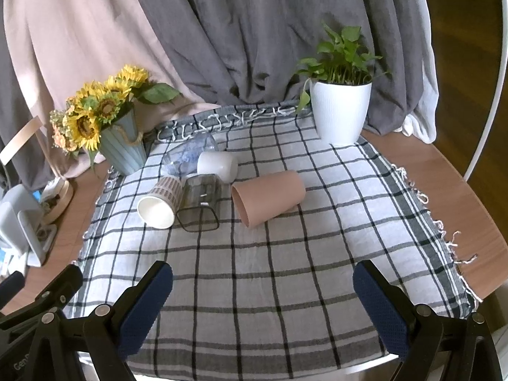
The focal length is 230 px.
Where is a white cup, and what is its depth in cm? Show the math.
Position in the image: (217, 164)
Opposite edges: (198, 158), (237, 171)
Size in pixels = √((237 − 198)² + (171 − 158)²) = 41 px
True size ≈ 8.0 cm
Distance from the camera = focal length × true size ÷ size in pixels = 230 × 8.0 ÷ 41 = 44.9 cm
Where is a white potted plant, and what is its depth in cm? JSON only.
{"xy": [341, 111], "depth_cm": 42.3}
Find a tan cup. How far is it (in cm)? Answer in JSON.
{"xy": [268, 198], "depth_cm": 33.7}
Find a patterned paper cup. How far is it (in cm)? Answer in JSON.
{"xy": [159, 201], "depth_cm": 36.0}
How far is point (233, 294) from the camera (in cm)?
29.5
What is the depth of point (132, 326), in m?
0.065
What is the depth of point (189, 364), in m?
0.226
